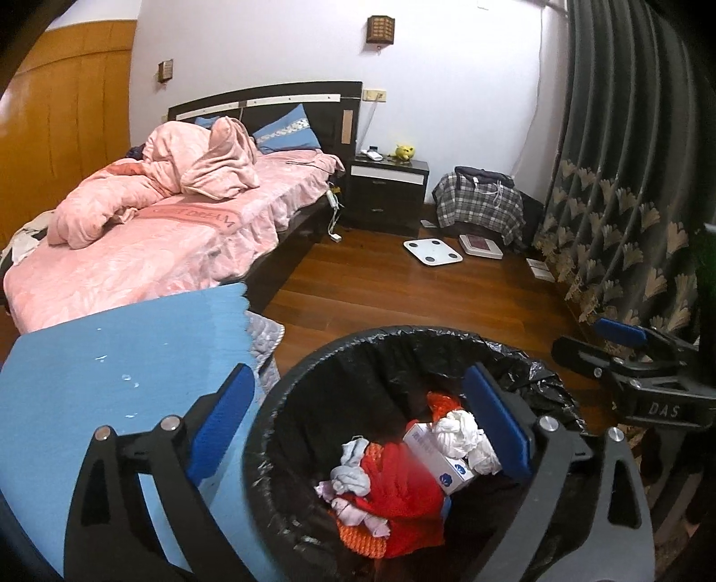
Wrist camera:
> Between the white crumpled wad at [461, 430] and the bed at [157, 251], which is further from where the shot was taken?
The bed sits farther back.
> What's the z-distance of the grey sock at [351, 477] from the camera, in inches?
Close to 10.2 in.
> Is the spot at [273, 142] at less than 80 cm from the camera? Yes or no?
No.
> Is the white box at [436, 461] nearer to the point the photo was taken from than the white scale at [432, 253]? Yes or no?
Yes.
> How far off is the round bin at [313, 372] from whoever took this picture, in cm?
That's 27.6 cm.
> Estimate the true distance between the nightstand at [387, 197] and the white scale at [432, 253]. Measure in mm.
My estimate is 450 mm.
